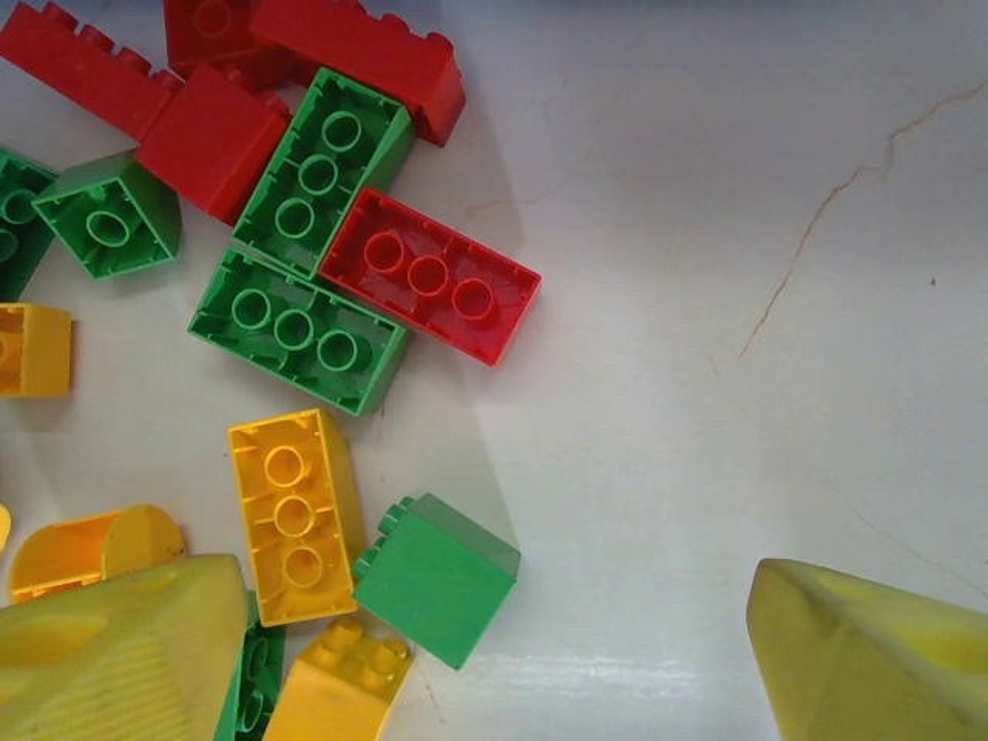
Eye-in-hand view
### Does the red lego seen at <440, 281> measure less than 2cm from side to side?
No

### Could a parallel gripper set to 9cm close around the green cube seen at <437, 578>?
Yes

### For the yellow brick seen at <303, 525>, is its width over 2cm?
Yes

